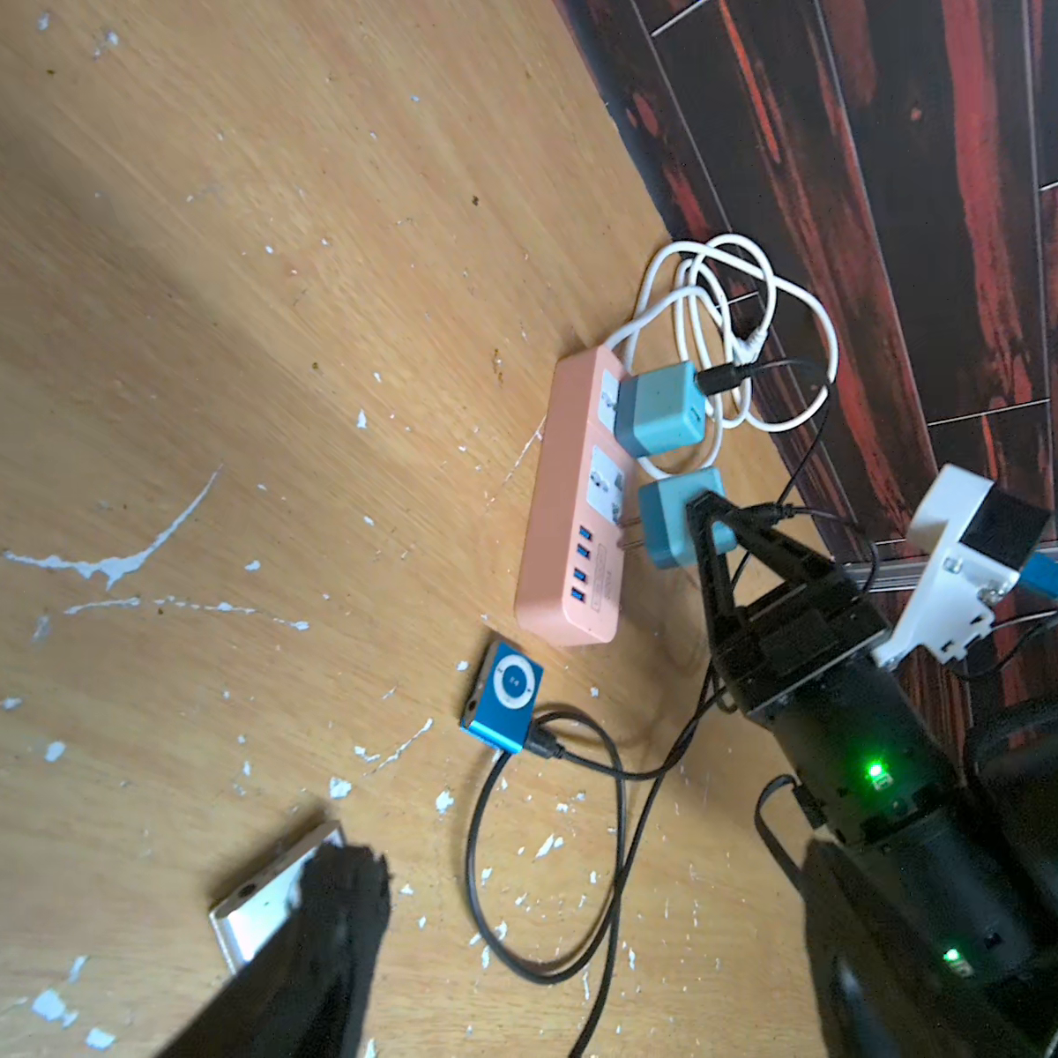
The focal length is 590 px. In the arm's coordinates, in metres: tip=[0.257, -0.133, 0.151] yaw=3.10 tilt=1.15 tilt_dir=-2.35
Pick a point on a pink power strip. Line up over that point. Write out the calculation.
Pink power strip: pixel (575, 556)
Going straight down, the gripper lands at: (171, 802)
Offset right in the picture ~ 0.152 m
Offset up in the picture ~ 0.093 m
Picture right, in the arm's axes = (cos(yaw), sin(yaw)) = (cos(3.10), sin(3.10)) = (-0.999, 0.042)
Picture up, in the arm's axes = (-sin(yaw), cos(yaw)) = (-0.042, -0.999)
Move = offset right * picture right + offset up * picture up = 0.152 * (-0.999, 0.042) + 0.093 * (-0.042, -0.999) = (-0.156, -0.087) m
New position = tip + move = (0.257, -0.133) + (-0.156, -0.087) = (0.101, -0.220) m
Length of the move = sqrt((-0.156)**2 + (-0.087)**2) = 0.179 m
Lined up to begin with (within 0.02 m)? 0.179 >= 0.02, so no
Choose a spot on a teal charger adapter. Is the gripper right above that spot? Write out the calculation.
Teal charger adapter: pixel (663, 406)
Going straight down, the gripper lands at: (171, 802)
Offset right in the picture ~ 0.190 m
Offset up in the picture ~ 0.177 m
Picture right, in the arm's axes = (cos(yaw), sin(yaw)) = (cos(3.10), sin(3.10)) = (-0.999, 0.042)
Picture up, in the arm's axes = (-sin(yaw), cos(yaw)) = (-0.042, -0.999)
Move = offset right * picture right + offset up * picture up = 0.190 * (-0.999, 0.042) + 0.177 * (-0.042, -0.999) = (-0.197, -0.169) m
New position = tip + move = (0.257, -0.133) + (-0.197, -0.169) = (0.060, -0.302) m
Length of the move = sqrt((-0.197)**2 + (-0.169)**2) = 0.260 m
Lined up (within 0.02 m)? 0.260 >= 0.02, so no
